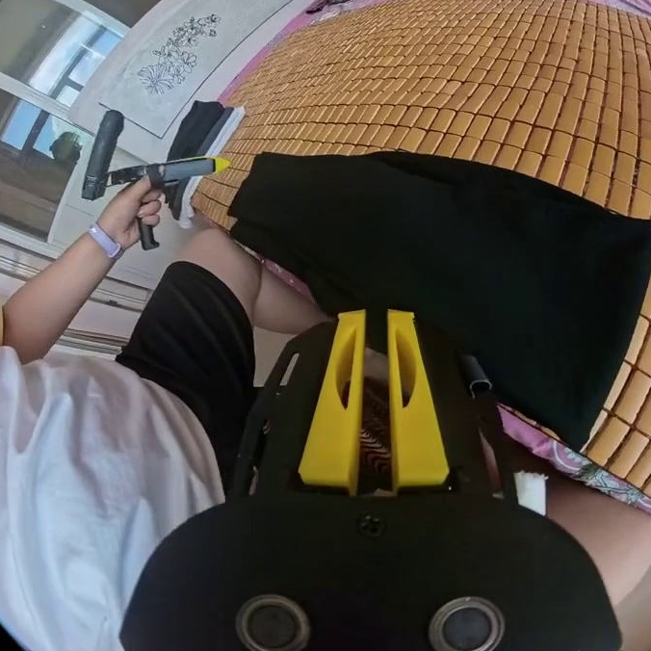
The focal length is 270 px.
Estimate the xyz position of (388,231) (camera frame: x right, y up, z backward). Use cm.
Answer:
(6.5, 10.0, -27.2)

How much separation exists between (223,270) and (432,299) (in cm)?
42.2

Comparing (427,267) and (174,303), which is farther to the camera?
(174,303)

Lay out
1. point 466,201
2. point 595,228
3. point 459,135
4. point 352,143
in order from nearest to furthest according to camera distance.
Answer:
point 595,228 < point 466,201 < point 459,135 < point 352,143

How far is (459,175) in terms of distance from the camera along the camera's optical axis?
9.48 inches

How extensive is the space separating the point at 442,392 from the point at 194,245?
0.593 metres

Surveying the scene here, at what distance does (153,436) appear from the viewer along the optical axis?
0.201m

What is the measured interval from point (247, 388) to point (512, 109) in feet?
1.897

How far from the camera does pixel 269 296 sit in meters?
0.654

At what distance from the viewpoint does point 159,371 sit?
1.124ft

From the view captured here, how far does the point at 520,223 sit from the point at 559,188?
7.5cm

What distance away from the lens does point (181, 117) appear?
0.990 m

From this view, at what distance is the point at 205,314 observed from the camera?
17.28 inches

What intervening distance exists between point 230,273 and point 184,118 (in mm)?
734

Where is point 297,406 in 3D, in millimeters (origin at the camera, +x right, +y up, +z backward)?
(-9, -24, -80)

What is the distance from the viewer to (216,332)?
429 mm

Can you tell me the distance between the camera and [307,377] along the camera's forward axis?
89 millimetres

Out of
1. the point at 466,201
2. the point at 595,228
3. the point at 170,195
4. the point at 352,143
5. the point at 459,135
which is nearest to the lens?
the point at 595,228

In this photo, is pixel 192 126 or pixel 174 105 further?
pixel 174 105

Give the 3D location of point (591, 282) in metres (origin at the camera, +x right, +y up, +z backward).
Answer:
(0.216, 0.034, -0.148)

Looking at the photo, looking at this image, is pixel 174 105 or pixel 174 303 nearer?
pixel 174 303

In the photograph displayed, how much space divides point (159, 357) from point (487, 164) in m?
0.514

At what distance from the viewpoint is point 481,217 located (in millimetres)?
219
